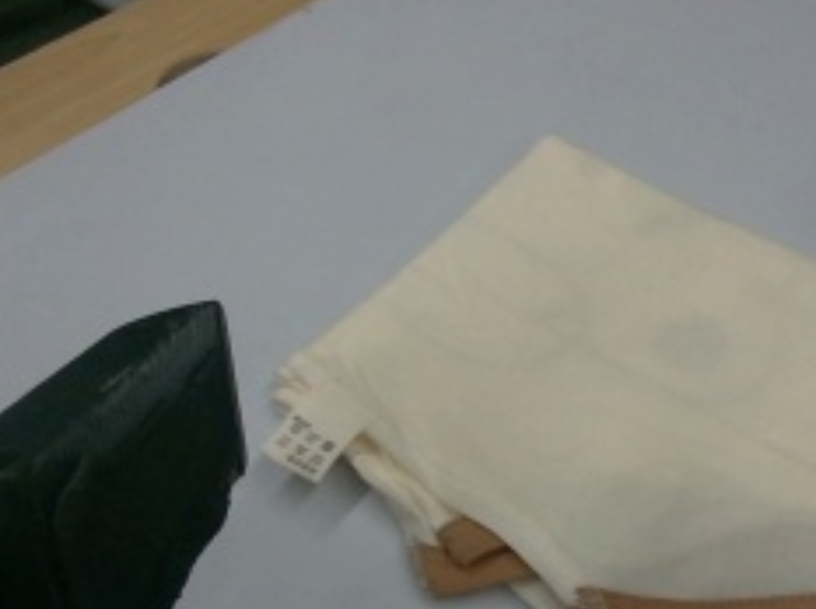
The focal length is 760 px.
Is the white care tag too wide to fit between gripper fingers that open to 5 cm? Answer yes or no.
No.
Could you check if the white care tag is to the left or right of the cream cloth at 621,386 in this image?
Left.
